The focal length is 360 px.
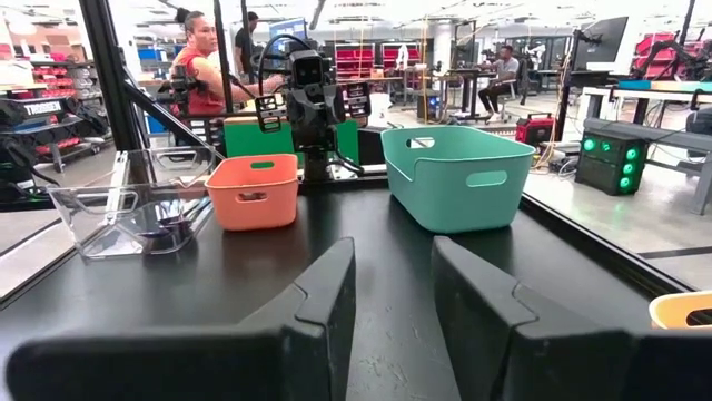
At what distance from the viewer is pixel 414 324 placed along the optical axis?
1.151 feet

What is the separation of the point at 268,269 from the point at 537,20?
5.403 metres

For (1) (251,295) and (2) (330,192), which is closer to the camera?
(1) (251,295)

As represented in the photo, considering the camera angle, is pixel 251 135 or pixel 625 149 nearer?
pixel 251 135

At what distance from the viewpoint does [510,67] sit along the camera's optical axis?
4.723 meters

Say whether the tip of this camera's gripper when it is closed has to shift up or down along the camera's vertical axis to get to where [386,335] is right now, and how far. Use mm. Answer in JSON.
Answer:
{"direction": "down", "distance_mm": 110}

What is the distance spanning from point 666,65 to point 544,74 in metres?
1.898

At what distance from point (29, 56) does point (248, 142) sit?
415.7 cm

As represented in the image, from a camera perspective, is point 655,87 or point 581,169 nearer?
point 655,87

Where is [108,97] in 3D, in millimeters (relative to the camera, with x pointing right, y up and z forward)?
(-448, 182, 653)

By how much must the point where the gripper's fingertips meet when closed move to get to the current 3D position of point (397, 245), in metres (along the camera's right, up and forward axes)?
(0.049, -0.048, 0.403)

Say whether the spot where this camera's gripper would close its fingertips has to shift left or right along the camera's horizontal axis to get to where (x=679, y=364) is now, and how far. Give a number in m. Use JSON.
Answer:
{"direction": "right", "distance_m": 0.022}

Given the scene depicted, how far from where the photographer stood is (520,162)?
495 mm

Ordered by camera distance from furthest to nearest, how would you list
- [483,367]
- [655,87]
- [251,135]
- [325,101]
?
[655,87] → [251,135] → [325,101] → [483,367]

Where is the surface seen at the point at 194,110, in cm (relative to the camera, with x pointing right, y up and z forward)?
(-95.5, 51.5, 214.6)

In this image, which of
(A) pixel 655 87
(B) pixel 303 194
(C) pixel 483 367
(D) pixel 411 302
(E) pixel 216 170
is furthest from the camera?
(A) pixel 655 87

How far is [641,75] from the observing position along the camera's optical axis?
3.040 metres

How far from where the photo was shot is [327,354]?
0.060 metres

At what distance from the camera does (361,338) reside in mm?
336

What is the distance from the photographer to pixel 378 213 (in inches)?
24.89

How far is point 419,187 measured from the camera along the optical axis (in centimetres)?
52.5

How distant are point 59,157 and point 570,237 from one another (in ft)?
17.023

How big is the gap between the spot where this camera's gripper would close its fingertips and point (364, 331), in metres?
0.259

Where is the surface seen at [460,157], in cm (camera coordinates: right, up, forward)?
(21.0, 8.1, 73.0)

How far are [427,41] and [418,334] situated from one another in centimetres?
484.6

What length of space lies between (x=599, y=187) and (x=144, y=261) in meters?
3.495

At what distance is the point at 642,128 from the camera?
2.944m
